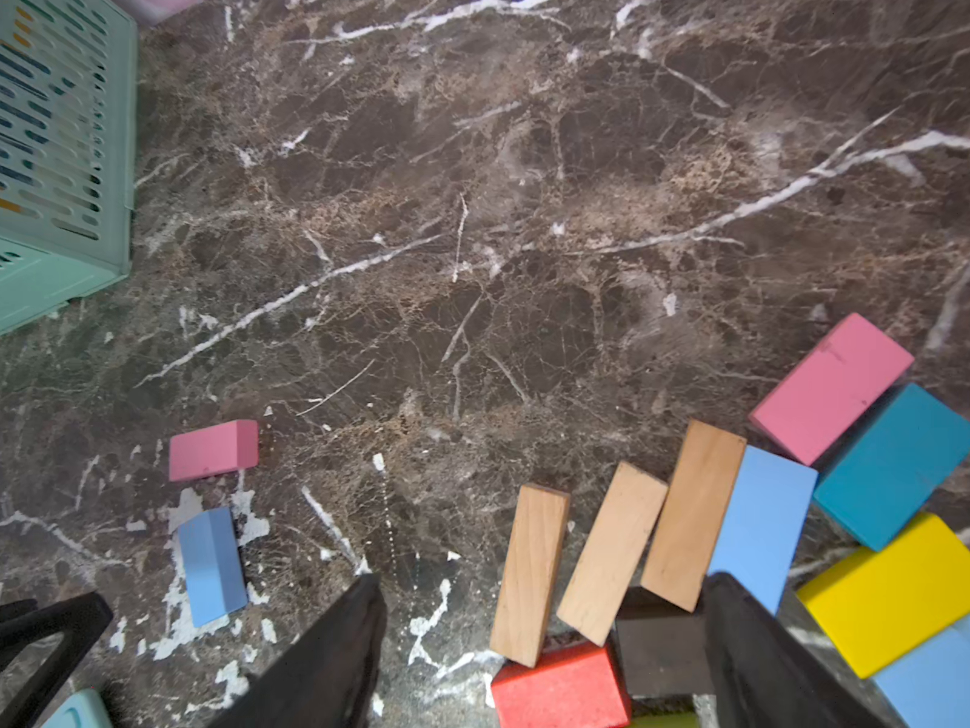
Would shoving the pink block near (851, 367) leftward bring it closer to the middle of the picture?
Yes
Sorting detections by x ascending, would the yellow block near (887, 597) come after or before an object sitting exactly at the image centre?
After
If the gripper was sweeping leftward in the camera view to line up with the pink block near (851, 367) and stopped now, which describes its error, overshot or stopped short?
Overshot
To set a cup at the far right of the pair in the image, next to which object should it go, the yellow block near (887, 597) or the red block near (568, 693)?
The yellow block
